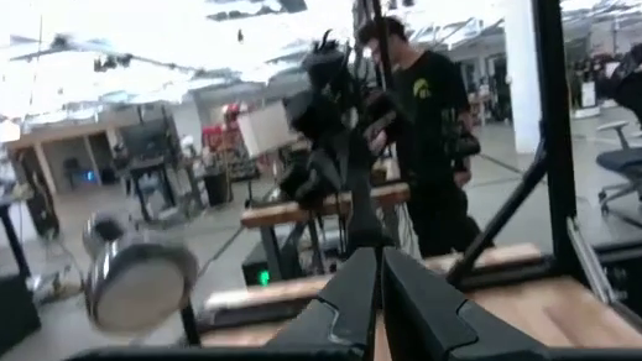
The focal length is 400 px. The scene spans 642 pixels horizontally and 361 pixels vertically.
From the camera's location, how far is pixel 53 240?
4.777 m

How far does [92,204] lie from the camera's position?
491.1cm

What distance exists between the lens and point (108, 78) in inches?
188.37

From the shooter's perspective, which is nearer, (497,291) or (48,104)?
(497,291)

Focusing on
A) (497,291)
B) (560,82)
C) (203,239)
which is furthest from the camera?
(203,239)

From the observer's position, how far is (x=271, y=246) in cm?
179.7

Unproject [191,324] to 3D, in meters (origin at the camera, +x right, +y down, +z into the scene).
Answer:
(-0.199, 0.222, 0.621)

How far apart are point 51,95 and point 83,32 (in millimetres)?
818

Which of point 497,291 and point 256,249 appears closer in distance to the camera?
point 497,291

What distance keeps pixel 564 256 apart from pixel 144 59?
498.6 cm

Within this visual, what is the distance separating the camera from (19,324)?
3.187 m

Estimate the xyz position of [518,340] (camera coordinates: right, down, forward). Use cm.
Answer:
(3.0, 2.4, 5.7)

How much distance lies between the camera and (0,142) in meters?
4.476

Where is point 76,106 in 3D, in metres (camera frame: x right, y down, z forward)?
(-2.811, -0.841, 4.831)

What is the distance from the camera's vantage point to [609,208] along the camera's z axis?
9.665ft

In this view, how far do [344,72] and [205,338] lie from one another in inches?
22.86

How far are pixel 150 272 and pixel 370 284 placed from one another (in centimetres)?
43.8

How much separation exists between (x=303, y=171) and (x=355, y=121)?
10.0 cm

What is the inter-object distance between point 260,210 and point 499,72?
12.854ft

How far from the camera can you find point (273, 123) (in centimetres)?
200.4

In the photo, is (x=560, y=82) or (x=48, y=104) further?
(x=48, y=104)

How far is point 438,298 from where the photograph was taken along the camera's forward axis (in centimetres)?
7.2

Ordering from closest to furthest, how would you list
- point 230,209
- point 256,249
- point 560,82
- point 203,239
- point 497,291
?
point 560,82, point 497,291, point 256,249, point 203,239, point 230,209
